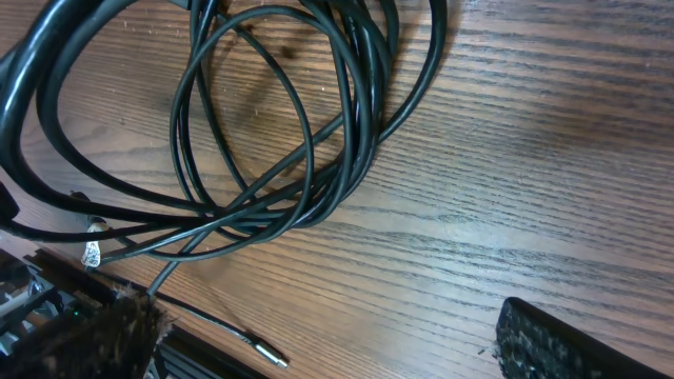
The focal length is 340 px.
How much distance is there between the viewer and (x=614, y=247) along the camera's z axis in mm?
125

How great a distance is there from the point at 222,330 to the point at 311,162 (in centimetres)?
22.1

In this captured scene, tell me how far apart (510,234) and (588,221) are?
0.089 feet

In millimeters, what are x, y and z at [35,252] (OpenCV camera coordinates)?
(-392, 85, 444)

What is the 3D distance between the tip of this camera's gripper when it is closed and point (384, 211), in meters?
0.079

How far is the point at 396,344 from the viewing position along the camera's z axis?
0.662 feet

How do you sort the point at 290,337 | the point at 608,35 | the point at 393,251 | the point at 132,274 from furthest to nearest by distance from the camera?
the point at 132,274 → the point at 290,337 → the point at 393,251 → the point at 608,35

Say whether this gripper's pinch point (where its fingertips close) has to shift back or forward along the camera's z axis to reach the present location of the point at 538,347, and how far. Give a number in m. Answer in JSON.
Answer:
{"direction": "back", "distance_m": 0.018}

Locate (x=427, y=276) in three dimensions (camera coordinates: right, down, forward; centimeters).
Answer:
(4.6, 4.4, 17.0)

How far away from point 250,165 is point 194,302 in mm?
172

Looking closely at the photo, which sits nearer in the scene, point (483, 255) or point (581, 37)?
point (581, 37)

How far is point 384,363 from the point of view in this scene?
0.214 meters

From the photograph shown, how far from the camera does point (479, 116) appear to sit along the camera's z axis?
128mm

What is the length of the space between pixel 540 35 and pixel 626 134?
0.139 ft

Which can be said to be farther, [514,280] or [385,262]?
[385,262]

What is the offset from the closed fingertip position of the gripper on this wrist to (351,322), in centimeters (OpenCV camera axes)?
(1.1, 4.9, 11.8)

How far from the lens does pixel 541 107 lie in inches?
4.62

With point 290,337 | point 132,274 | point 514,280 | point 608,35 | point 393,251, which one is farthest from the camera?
point 132,274

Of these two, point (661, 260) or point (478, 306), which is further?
point (478, 306)

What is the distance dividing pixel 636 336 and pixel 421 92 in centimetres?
12.9

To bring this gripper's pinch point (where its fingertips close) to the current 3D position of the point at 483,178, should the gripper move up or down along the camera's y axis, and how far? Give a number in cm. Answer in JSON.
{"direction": "up", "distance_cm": 3.9}

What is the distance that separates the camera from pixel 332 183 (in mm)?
157

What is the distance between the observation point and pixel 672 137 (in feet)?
0.343

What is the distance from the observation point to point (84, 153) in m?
0.282

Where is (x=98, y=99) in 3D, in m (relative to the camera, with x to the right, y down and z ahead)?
(-0.168, -0.063, 0.241)

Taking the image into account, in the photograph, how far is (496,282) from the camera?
154 millimetres

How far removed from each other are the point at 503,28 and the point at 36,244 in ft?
1.878
